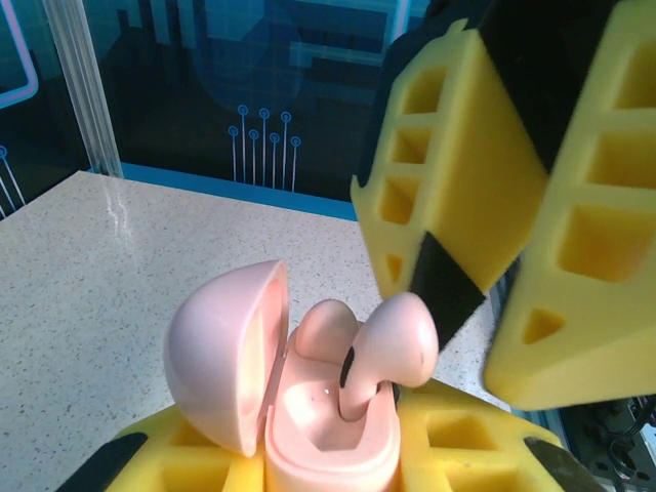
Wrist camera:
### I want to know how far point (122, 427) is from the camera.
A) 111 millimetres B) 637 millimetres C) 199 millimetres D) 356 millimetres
D

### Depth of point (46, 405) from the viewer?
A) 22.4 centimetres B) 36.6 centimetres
B

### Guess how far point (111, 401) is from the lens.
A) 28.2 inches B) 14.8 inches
B

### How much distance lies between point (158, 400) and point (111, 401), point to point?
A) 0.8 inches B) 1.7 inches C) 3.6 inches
B

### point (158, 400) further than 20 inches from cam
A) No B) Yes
A

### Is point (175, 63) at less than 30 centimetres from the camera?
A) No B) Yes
A

